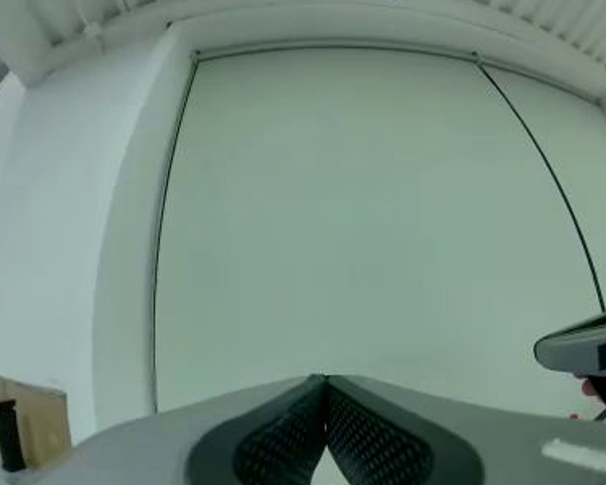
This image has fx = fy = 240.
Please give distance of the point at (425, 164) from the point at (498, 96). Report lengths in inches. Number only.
33.4

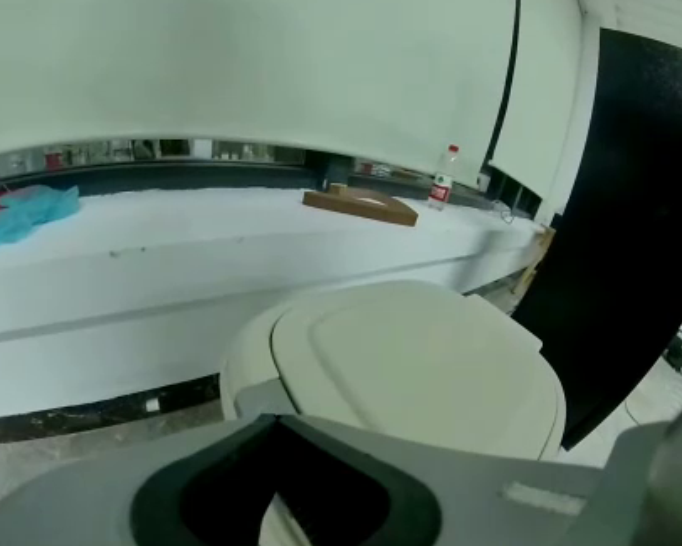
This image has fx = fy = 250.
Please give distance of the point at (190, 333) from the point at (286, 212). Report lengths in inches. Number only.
10.4

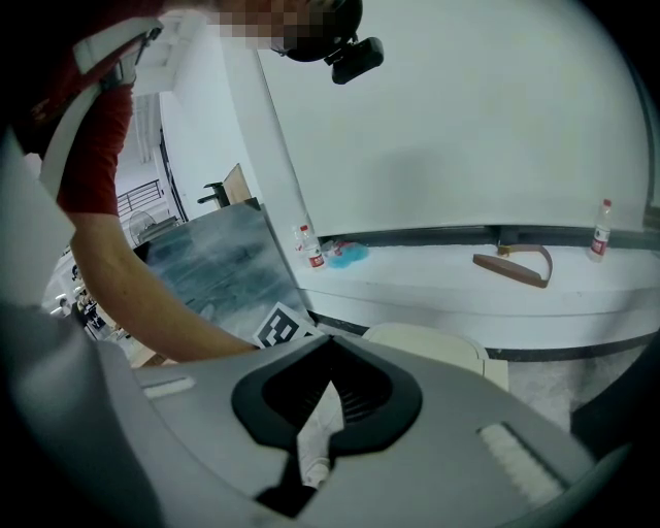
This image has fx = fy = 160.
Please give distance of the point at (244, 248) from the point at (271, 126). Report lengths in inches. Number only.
23.9

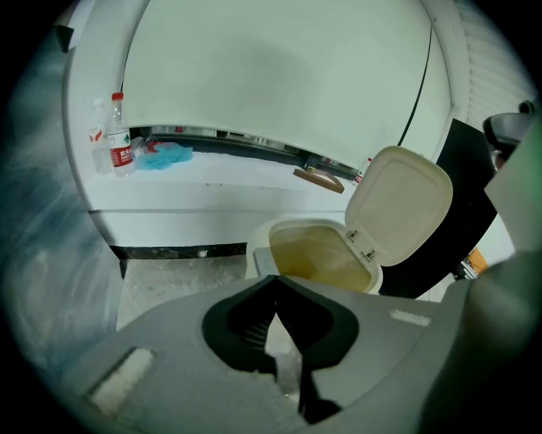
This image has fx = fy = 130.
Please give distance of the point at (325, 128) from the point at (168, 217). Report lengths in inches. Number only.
28.4

